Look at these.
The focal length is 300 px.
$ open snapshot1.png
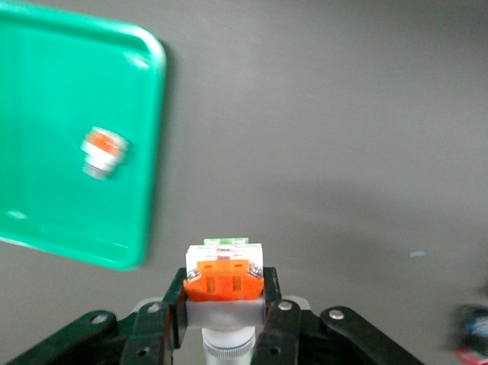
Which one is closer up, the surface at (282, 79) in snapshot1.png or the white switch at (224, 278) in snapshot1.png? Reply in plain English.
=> The white switch at (224, 278) in snapshot1.png, by the look of it.
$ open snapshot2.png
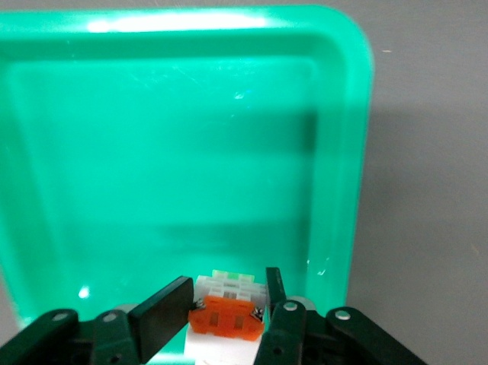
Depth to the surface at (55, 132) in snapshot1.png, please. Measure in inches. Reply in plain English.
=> Close to 16.6 inches.
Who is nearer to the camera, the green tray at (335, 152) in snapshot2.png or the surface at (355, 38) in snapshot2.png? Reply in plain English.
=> The surface at (355, 38) in snapshot2.png is nearer the lens.
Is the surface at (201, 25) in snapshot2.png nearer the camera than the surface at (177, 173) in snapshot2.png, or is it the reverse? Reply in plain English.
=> It looks like the surface at (201, 25) in snapshot2.png is nearer.
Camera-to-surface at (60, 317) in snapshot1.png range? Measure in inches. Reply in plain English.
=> Roughly 19.8 inches.
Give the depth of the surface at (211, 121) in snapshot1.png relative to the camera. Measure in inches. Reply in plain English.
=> It's about 15.3 inches away.
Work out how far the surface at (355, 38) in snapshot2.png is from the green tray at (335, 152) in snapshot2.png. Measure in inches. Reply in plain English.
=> Roughly 2.6 inches.
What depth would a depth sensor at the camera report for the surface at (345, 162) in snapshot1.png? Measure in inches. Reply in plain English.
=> 14.9 inches or so.
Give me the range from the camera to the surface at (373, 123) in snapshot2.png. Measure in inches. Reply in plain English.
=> Maybe 8.2 inches.
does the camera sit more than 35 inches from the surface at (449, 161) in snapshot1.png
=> no
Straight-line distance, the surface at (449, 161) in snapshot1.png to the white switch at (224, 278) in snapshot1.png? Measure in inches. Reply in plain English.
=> It comes to 13.8 inches.
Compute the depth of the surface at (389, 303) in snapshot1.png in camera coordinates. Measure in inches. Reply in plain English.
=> I'd estimate 16.3 inches.
